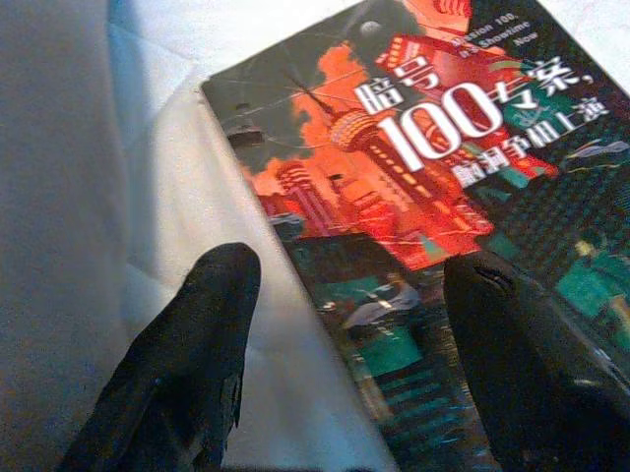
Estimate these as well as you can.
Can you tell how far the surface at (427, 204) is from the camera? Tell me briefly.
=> 5.3 inches or so.
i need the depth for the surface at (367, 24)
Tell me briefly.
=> 6.6 inches from the camera.
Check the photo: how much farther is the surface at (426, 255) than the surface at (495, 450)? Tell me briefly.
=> by 2.0 inches
